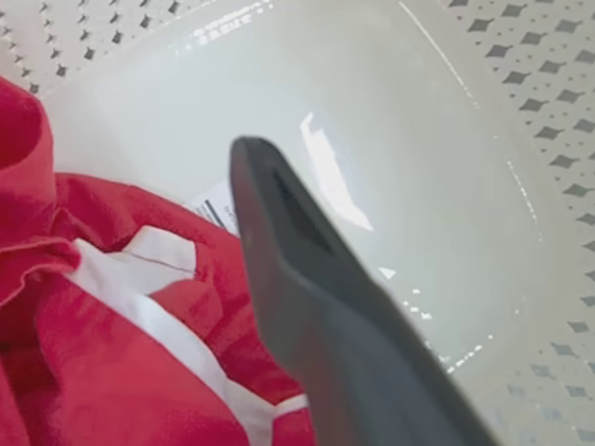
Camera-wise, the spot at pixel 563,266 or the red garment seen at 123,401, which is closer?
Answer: The red garment seen at 123,401 is closer.
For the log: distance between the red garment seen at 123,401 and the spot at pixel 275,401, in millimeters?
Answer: Close to 59 millimeters.
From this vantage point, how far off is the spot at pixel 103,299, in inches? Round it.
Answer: Looks like 7 inches.
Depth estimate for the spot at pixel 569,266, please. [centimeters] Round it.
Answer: 28 centimeters or so.
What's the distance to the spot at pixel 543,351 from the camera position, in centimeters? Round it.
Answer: Estimated at 27 centimeters.
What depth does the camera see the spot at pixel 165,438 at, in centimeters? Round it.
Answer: Looks like 18 centimeters.
